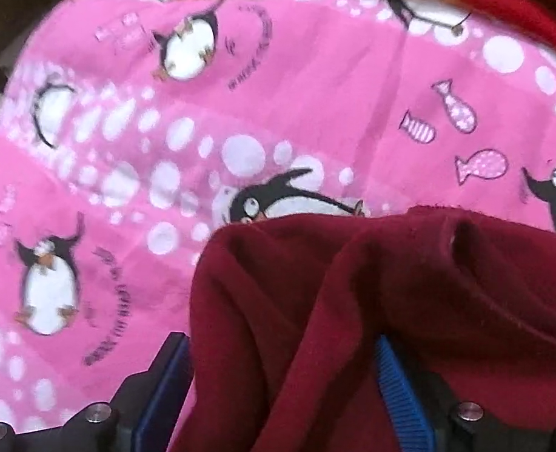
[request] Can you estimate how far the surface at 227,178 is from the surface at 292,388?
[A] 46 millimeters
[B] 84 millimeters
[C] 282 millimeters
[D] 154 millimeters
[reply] [B] 84 millimeters
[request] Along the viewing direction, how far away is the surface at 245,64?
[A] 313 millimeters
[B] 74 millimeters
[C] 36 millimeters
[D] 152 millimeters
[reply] [D] 152 millimeters
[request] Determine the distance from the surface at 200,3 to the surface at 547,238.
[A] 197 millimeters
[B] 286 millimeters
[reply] [A] 197 millimeters
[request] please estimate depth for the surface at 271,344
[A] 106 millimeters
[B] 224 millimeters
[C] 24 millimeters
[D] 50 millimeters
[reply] [A] 106 millimeters
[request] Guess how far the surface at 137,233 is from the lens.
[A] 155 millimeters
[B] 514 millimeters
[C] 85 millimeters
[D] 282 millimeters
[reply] [A] 155 millimeters
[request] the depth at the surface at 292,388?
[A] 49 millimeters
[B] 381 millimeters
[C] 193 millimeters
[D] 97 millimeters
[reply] [D] 97 millimeters
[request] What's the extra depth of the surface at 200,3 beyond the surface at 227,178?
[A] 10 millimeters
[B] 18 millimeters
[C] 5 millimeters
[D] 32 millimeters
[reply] [D] 32 millimeters
